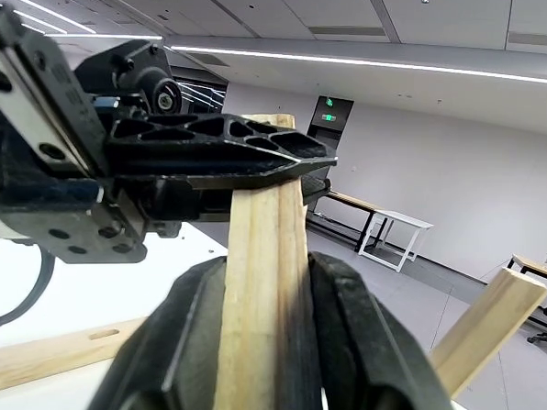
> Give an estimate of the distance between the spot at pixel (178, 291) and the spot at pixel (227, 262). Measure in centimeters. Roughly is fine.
2
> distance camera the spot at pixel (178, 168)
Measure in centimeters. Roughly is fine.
10
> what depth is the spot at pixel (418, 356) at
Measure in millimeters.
55
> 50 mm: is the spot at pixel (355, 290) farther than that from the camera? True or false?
True
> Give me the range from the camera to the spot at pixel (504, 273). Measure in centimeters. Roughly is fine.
17
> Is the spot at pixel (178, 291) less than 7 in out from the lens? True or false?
True
